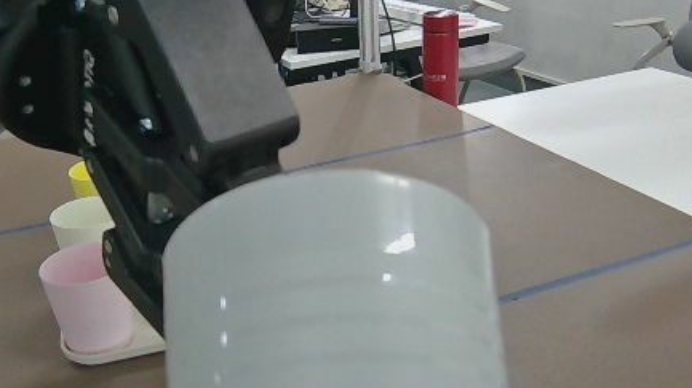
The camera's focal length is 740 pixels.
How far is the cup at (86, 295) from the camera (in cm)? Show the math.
Physical span ≈ 10.1 cm
Edges: (68, 246), (107, 351)
Apparent span = √((107 - 68)² + (351 - 246)²) = 112 px
Depth = focal length · physical span / apparent span = 740 · 10.1 / 112 = 66.7 cm
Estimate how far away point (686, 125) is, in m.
1.327
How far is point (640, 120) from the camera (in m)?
1.372
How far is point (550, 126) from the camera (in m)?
1.385
